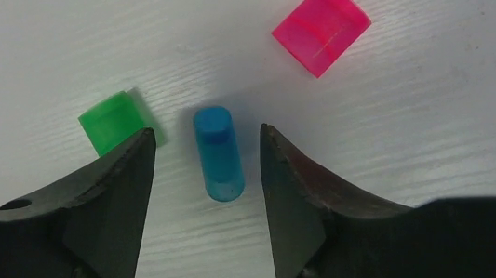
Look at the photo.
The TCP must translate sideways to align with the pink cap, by 0.05 m right.
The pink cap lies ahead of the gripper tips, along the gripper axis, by 0.03 m.
